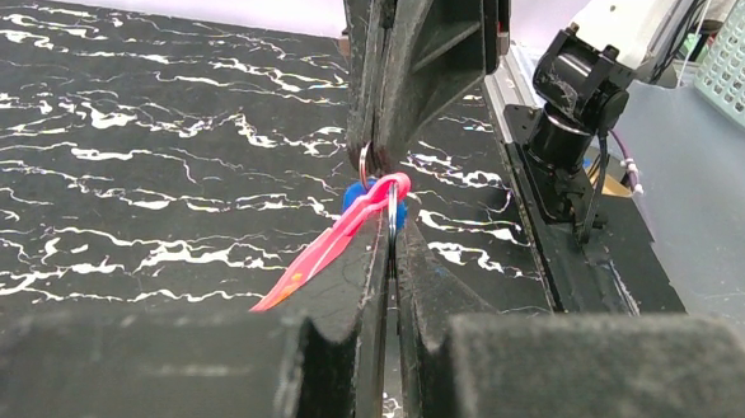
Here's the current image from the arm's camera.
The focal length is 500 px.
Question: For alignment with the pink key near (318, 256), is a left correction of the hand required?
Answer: yes

